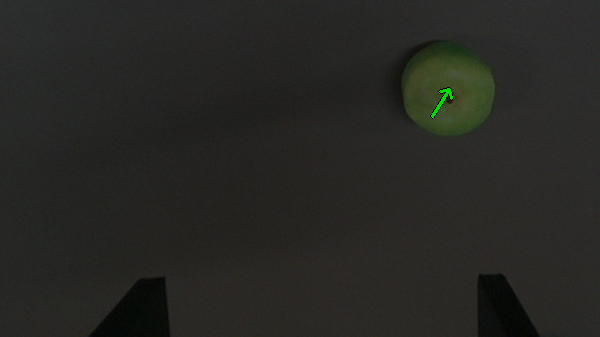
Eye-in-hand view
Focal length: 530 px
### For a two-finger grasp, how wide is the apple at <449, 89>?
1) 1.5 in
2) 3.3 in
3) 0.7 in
2)

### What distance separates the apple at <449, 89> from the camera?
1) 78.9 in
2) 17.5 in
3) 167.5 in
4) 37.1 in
2)

